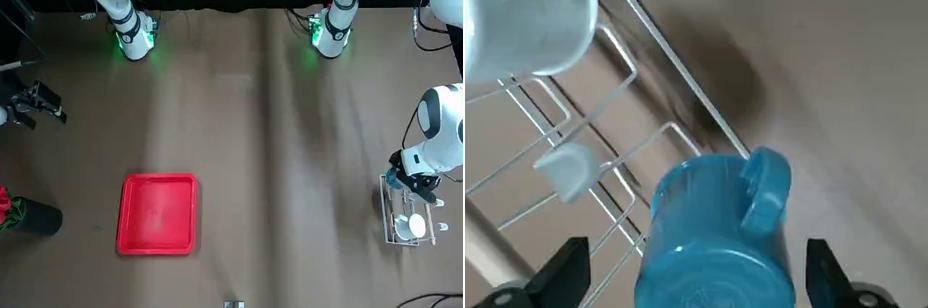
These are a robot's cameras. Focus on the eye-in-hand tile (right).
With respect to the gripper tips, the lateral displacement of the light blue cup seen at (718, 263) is 0.3 inches to the right.
